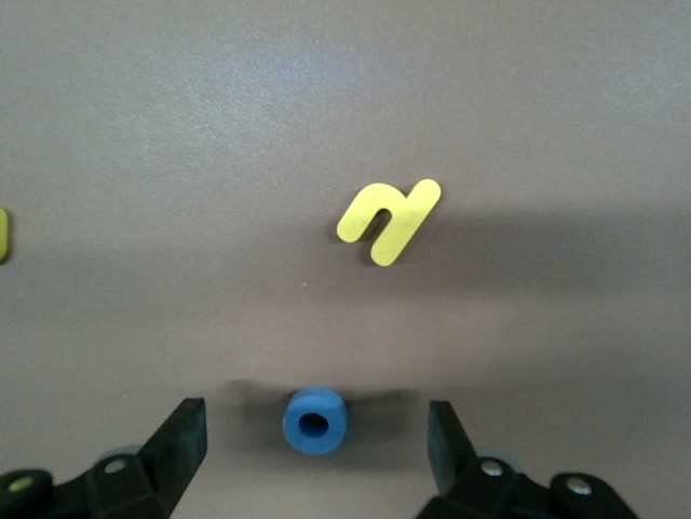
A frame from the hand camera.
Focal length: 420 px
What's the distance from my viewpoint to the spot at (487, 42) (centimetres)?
13.7
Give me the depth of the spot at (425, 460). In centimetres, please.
16.7
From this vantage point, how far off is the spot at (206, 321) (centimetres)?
16.4
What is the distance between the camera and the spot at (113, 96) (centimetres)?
15.1
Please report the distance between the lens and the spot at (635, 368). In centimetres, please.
15.3
